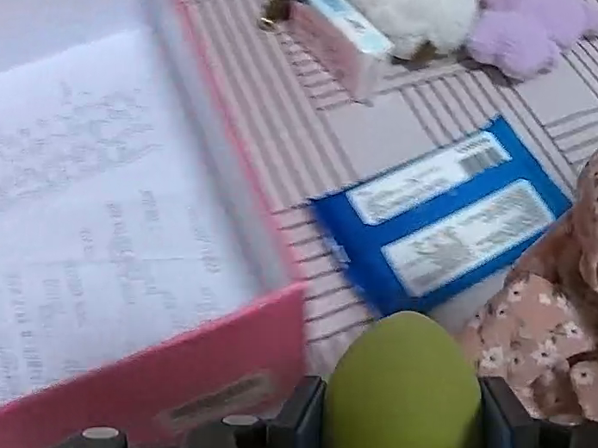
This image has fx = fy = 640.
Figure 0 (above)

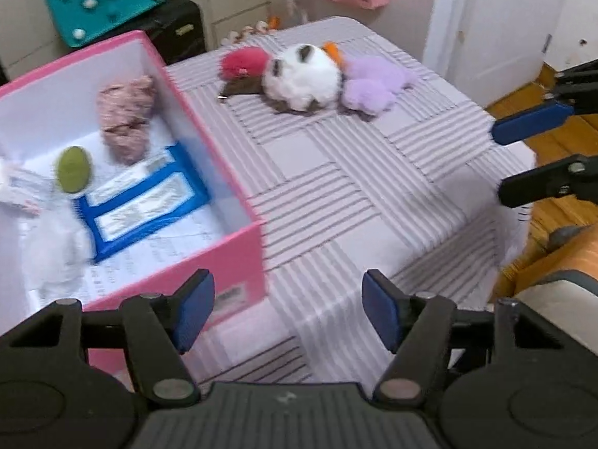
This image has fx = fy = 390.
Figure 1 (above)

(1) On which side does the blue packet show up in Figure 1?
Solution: Left
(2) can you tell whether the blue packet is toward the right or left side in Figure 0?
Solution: Right
